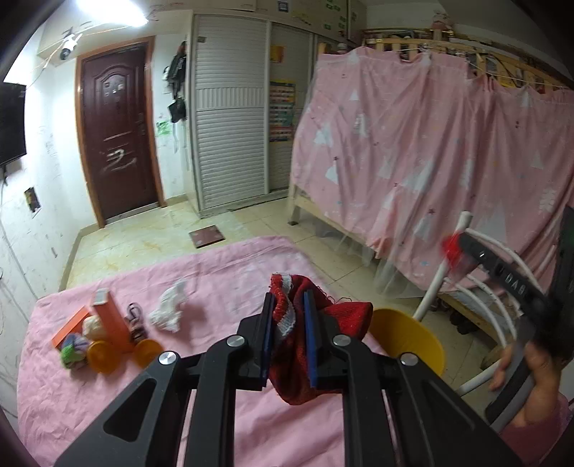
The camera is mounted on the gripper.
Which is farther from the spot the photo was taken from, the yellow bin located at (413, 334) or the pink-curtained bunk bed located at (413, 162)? The pink-curtained bunk bed is farther.
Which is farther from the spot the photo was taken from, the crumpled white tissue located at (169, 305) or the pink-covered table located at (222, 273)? The pink-covered table is farther.
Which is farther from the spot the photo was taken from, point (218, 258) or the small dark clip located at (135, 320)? Point (218, 258) is farther.
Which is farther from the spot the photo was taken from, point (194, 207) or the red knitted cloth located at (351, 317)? Point (194, 207) is farther.
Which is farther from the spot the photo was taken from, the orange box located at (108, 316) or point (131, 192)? Point (131, 192) is farther.
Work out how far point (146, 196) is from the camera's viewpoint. The camera is 85.9 inches from point (146, 196).
